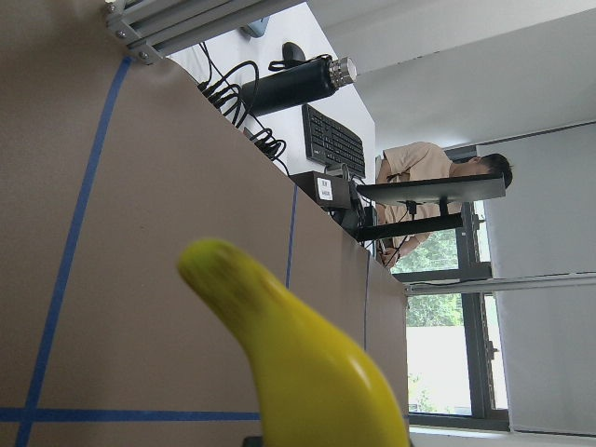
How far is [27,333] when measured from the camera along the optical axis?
344 mm

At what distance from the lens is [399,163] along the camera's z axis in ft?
7.331

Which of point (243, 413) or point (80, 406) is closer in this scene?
point (80, 406)

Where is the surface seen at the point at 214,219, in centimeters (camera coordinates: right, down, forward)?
(-11.1, -0.8, 57.6)

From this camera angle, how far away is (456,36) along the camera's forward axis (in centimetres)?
212.6

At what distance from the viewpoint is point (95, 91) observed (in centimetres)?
43.0

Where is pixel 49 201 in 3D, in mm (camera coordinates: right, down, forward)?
(-215, -21, 374)

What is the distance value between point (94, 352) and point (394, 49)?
7.342 feet

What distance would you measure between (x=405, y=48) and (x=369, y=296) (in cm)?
161.6

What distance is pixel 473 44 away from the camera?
2.101 metres

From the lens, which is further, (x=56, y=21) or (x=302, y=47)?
(x=302, y=47)

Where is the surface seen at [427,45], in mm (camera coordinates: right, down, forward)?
(656, -911, 2183)

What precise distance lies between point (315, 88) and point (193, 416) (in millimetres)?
590

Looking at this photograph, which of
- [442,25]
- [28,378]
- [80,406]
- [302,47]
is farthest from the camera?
[442,25]

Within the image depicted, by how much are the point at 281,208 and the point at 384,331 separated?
23.51 inches

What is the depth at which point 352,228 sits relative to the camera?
4.063 ft

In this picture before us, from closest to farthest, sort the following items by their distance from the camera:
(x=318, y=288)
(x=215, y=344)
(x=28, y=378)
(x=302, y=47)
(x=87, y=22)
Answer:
(x=28, y=378) → (x=87, y=22) → (x=215, y=344) → (x=318, y=288) → (x=302, y=47)

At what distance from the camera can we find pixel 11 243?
0.342 m

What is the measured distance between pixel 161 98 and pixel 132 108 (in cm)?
5.1

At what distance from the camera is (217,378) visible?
54.4cm

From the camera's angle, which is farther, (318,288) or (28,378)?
(318,288)

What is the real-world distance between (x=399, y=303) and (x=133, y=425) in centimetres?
104.2

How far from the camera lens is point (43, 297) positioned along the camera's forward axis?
1.179ft
